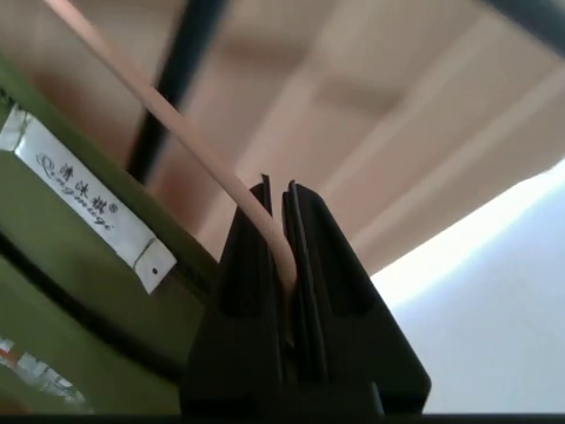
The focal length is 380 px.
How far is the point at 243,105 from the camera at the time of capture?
0.556 metres

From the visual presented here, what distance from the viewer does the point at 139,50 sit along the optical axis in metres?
0.401

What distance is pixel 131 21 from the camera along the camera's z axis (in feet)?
1.230

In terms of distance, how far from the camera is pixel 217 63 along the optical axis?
46.9 cm

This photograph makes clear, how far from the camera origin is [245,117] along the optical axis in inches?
22.89

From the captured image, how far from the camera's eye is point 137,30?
0.383m

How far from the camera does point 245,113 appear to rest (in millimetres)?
573

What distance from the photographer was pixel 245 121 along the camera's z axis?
0.590 metres
